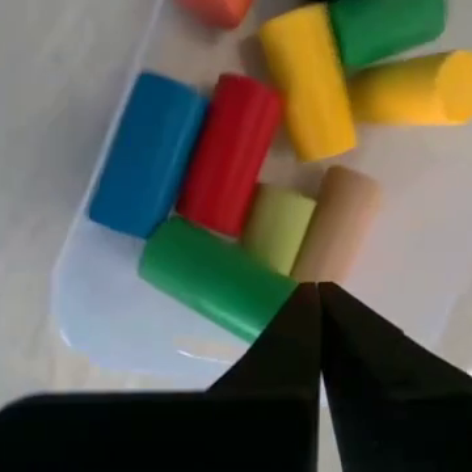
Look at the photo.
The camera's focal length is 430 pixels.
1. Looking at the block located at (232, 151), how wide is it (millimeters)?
27 millimeters
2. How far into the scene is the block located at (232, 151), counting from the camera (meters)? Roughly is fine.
0.17 meters
